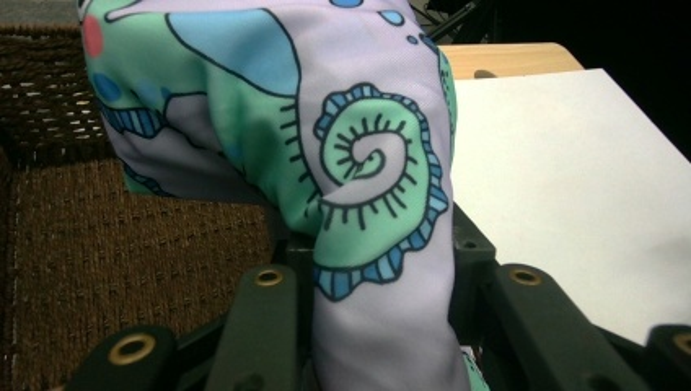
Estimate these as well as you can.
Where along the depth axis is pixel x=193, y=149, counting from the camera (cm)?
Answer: 8.9
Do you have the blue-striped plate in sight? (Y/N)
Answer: N
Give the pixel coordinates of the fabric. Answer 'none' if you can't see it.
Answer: x=367, y=186
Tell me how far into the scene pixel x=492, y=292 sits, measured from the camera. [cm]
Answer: 7.2
